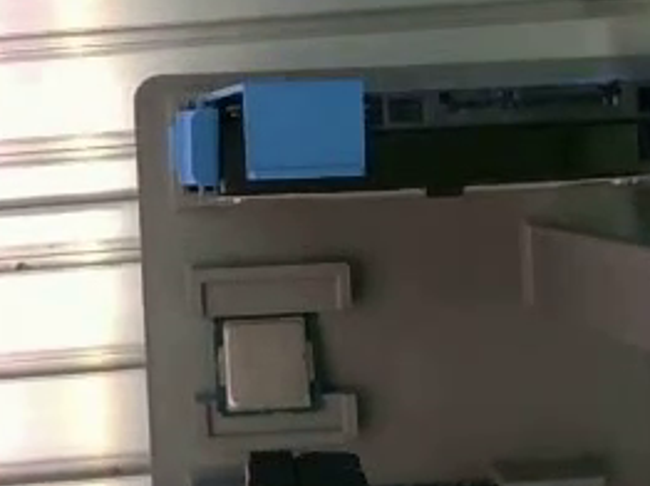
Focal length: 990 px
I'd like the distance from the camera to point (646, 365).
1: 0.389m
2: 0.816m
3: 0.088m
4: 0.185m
1: 0.389m
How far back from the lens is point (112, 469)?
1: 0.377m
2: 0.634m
1: 0.377m
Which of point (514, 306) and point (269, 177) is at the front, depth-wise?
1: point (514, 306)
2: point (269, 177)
2: point (269, 177)
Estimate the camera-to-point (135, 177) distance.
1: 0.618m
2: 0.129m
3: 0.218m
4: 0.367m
4: 0.367m
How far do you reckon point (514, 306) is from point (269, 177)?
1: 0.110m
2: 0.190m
2: 0.190m
